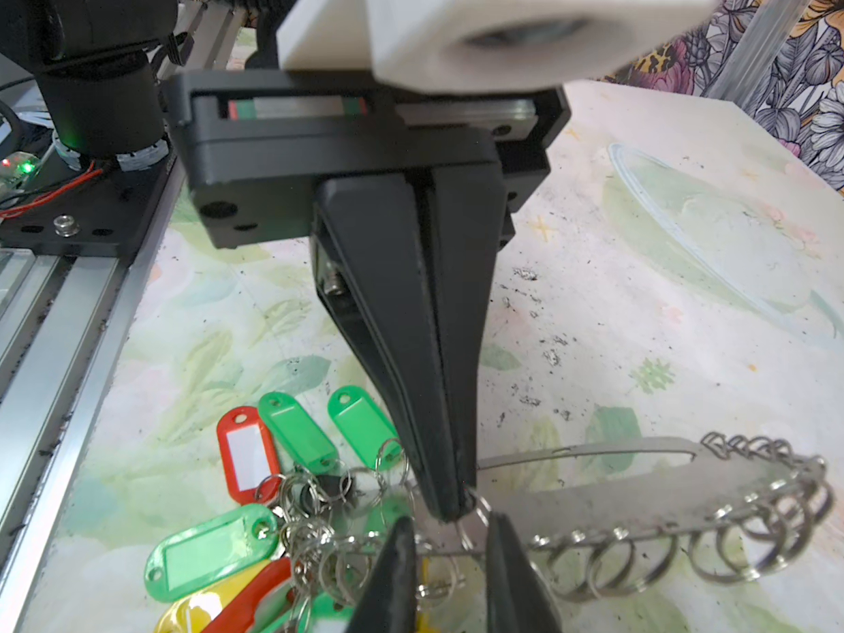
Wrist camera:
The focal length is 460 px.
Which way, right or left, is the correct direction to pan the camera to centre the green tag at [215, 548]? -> left
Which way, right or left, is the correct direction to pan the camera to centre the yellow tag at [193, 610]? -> left
